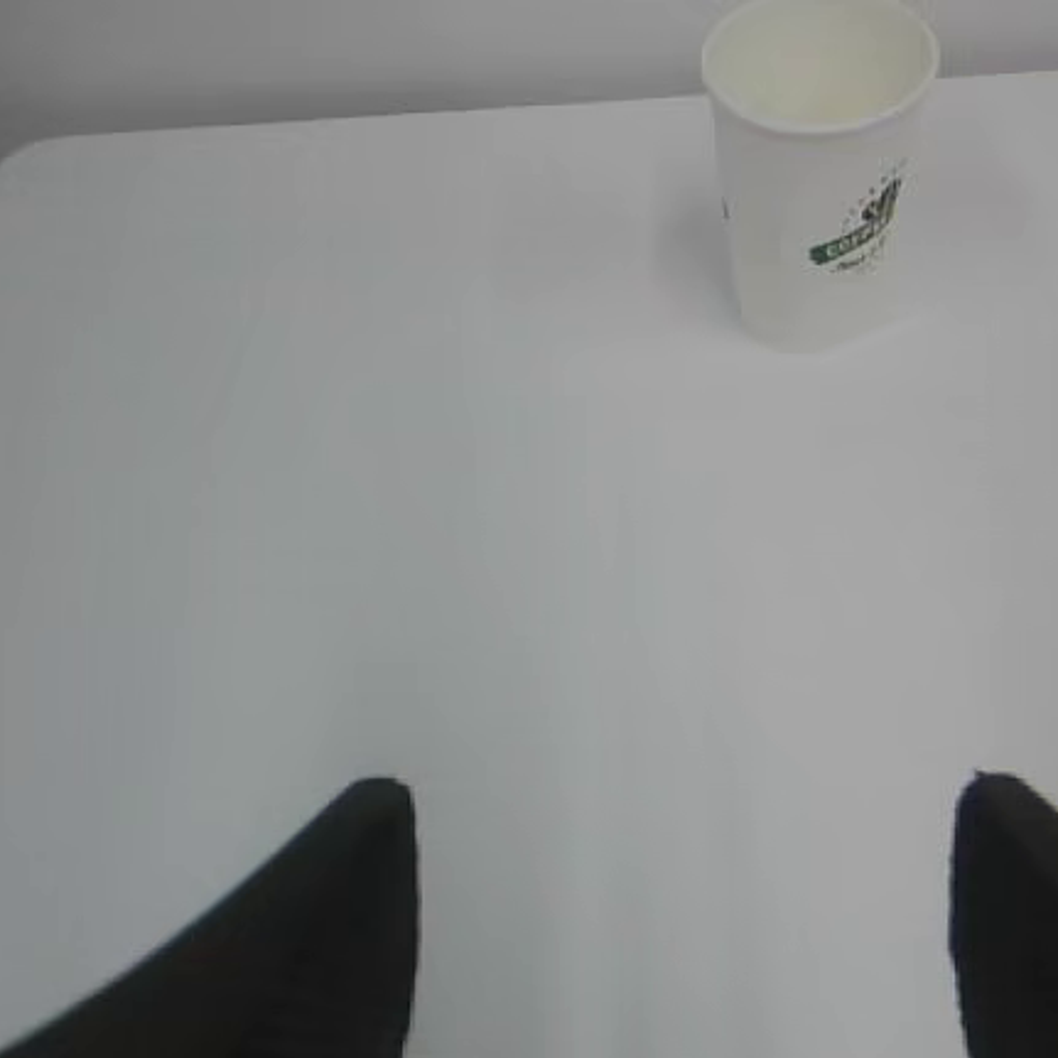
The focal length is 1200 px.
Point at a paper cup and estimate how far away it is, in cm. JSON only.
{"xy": [823, 168], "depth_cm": 42.3}
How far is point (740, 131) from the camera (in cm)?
42.3
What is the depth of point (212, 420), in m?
0.51
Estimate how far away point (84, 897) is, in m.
0.38
